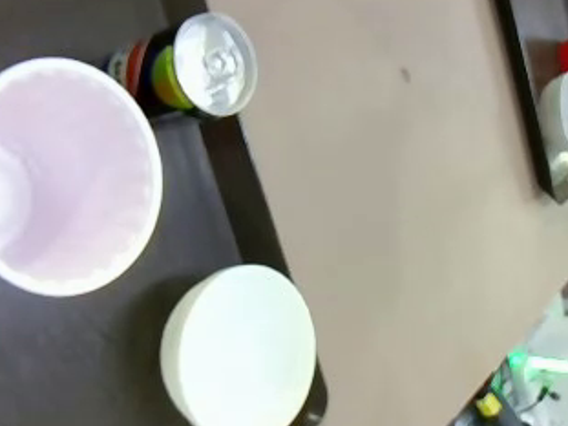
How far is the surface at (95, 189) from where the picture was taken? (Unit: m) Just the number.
0.318
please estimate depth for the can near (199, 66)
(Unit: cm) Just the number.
33.2
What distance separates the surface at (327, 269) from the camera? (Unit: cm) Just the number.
53.9
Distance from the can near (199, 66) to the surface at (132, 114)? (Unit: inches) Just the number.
2.3
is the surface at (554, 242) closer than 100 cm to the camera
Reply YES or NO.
YES
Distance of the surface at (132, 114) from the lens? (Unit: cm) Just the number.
29.0
